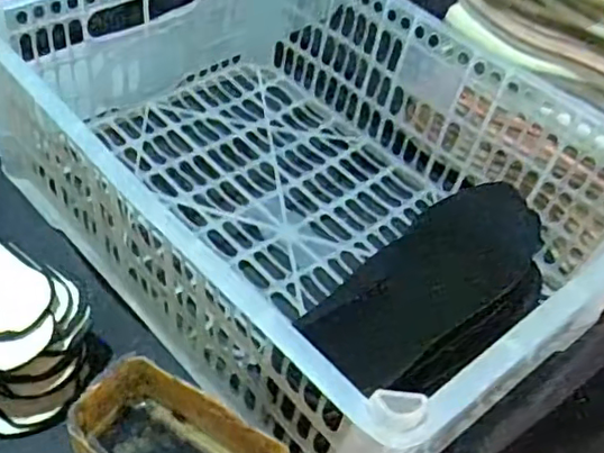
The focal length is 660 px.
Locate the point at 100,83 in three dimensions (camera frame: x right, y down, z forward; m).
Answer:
(-0.182, -0.126, 0.598)

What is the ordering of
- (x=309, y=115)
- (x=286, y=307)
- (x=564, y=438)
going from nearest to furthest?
(x=286, y=307) → (x=309, y=115) → (x=564, y=438)

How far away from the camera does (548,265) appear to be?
0.57 meters

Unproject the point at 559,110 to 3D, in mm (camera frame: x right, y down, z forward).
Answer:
(180, -79, 508)

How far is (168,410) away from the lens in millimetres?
425

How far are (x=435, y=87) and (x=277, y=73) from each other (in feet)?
0.63

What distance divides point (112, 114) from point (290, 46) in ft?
0.63

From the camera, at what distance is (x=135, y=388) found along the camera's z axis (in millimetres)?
426

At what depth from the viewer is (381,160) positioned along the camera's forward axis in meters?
0.65

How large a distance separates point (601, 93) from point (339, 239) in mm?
218

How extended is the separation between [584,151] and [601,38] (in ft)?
0.26

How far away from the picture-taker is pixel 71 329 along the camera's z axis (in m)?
0.41

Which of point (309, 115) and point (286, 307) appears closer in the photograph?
point (286, 307)

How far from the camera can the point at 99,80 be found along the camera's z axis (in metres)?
0.59

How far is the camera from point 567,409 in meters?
1.01

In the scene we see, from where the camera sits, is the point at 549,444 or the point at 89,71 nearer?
the point at 89,71

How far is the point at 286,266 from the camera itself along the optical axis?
54.3 cm

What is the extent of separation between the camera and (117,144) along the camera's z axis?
0.61 metres

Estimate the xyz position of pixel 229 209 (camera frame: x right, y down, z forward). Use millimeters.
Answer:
(-64, -13, 577)

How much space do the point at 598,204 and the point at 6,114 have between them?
45.9cm

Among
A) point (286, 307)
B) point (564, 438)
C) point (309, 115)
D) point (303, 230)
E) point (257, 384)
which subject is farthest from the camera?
point (564, 438)

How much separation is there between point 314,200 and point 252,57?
0.636 ft

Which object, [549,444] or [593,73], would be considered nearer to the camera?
[593,73]
